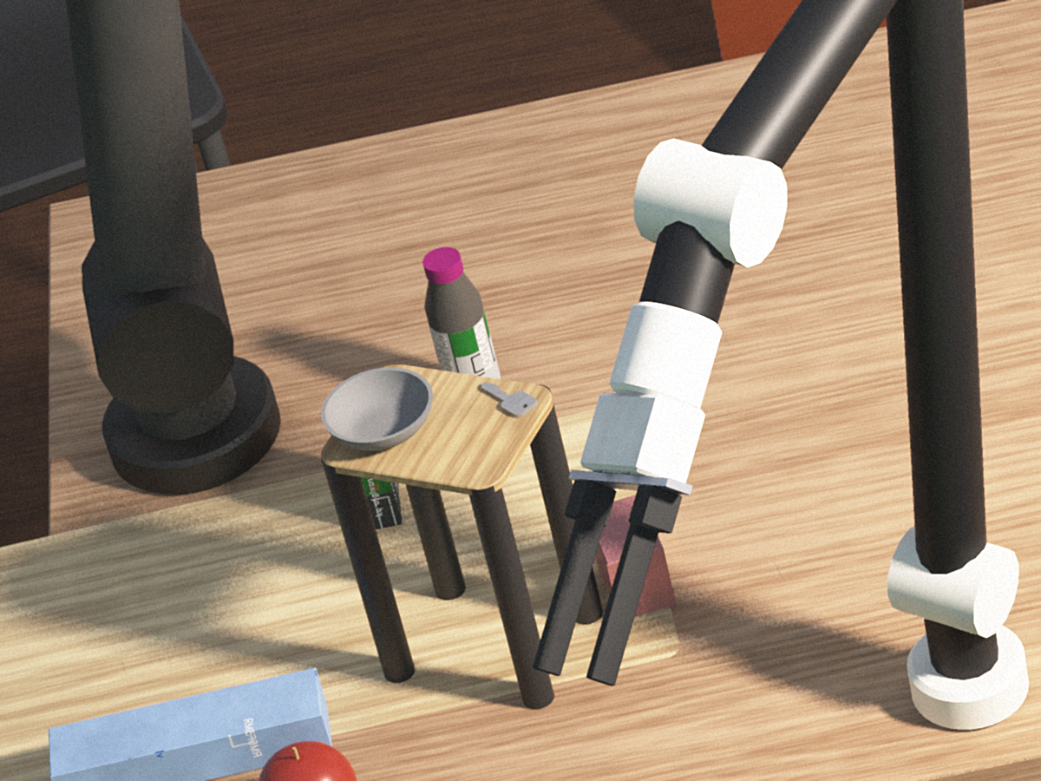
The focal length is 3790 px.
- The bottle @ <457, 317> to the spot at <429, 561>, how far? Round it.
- 0.2 meters
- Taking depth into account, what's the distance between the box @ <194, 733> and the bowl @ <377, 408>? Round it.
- 0.3 meters
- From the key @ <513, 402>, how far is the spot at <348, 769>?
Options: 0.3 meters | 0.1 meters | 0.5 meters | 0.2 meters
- 0.3 meters
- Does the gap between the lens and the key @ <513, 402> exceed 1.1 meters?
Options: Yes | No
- Yes
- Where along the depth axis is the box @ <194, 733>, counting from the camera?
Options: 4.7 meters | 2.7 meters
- 2.7 meters
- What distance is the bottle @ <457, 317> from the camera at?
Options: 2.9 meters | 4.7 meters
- 2.9 meters
